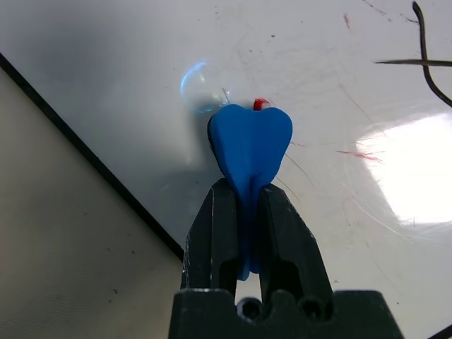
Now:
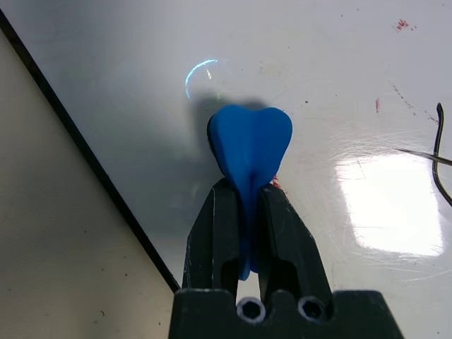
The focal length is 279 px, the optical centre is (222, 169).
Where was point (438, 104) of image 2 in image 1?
[414, 2]
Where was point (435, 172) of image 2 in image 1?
[429, 79]
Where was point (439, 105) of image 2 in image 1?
[415, 4]
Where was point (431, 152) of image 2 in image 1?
[419, 57]
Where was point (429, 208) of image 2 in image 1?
[433, 120]
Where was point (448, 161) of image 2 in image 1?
[442, 62]
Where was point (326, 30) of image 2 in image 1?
out of view
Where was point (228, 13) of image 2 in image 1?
out of view
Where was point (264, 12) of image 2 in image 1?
out of view
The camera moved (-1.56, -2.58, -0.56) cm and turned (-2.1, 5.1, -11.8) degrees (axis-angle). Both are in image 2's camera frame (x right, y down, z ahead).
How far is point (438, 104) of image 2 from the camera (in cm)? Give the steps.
In image 1: (414, 2)
Lens distortion: small
With the camera's turn undone = (414, 2) rotated by (2.1, -5.1, 11.8) degrees = (412, 37)
Parallax in y = 37 - 104 = -67 px
Pixels from centre = 37 - 169 = -132 px
Depth = (focal length · move down - pixels from centre · move ahead) / parallax = (279 · (-2.58) - (-132) · (-0.56)) / (-67) = (-719.82 - 73.92) / (-67) = -793.74 / (-67) = 11.8 cm
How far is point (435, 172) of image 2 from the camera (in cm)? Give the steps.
In image 1: (429, 79)
Lens distortion: small
With the camera's turn undone = (429, 79) rotated by (2.1, -5.1, 11.8) degrees = (409, 113)
Parallax in y = 113 - 172 = -59 px
Pixels from centre = 113 - 169 = -56 px
Depth = (focal length · move down - pixels from centre · move ahead) / parallax = (279 · (-2.58) - (-56) · (-0.56)) / (-59) = (-719.82 - 31.36) / (-59) = -751.18 / (-59) = 12.7 cm
